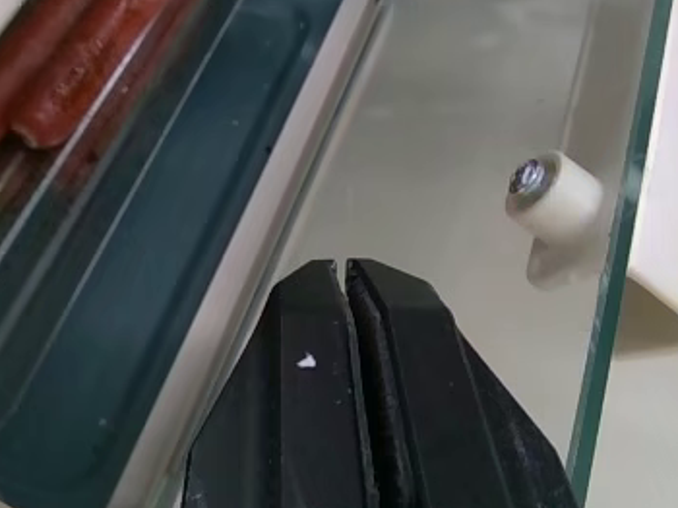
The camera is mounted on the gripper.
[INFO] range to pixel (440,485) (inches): 2.4
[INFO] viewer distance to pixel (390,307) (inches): 3.1
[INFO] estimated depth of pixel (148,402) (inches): 8.7
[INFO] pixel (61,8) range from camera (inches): 8.9
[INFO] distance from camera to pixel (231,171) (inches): 10.4
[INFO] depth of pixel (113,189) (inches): 8.3
